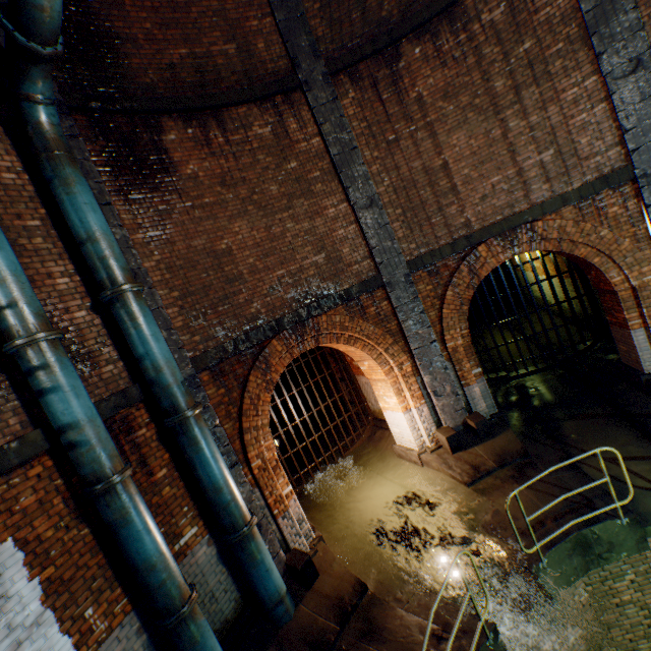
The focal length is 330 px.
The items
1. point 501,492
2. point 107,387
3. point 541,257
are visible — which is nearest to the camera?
point 107,387

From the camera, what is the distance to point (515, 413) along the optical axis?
8.93m

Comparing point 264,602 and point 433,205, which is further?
point 433,205

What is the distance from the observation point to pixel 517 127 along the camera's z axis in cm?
725

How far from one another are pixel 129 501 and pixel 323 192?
7.00 metres

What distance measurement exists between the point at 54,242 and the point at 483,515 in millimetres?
8759

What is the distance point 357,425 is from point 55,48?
10.7 m

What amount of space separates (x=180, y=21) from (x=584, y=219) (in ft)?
31.6

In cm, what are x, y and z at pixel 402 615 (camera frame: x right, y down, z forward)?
(119, 451, 505)

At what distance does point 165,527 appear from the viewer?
500cm

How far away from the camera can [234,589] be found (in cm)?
555

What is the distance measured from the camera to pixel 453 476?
737 centimetres

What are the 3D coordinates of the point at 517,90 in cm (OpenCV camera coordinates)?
(417, -513, 709)

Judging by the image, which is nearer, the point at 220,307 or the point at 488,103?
the point at 220,307

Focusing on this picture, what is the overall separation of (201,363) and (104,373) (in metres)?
1.53

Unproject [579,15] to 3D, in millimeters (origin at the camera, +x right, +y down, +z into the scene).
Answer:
(4943, -6033, 6340)

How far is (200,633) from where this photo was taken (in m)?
4.41

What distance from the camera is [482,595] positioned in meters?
5.24

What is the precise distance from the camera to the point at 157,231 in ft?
20.1

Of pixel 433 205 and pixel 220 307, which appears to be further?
pixel 433 205

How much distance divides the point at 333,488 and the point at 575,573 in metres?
5.72

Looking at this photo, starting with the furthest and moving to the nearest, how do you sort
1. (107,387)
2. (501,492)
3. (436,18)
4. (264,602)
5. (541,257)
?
(541,257), (436,18), (501,492), (264,602), (107,387)

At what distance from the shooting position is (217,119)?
7.10m
